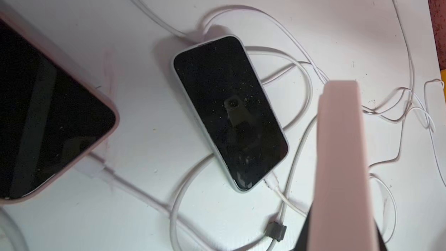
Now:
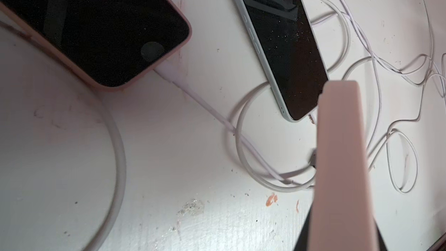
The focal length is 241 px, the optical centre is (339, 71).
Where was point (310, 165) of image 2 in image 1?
[265, 235]
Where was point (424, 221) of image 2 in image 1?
out of view
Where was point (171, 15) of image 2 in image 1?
[94, 106]
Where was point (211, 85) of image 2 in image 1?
[144, 170]
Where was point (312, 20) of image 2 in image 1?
[266, 79]
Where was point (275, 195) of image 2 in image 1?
out of view
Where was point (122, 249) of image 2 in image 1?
out of view
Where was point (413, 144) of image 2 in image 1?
[391, 188]
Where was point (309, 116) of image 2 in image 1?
[264, 181]
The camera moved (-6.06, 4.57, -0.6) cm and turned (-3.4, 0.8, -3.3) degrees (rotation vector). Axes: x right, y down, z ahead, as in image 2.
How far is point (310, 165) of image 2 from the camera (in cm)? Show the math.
Same point in image 1: (265, 235)
Lens distortion: small, but non-square pixels can throw off triangulation
Estimated depth ≈ 28.2 cm
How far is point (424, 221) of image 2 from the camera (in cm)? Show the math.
Same point in image 1: out of view, so can't triangulate
Estimated depth ≈ 45.0 cm
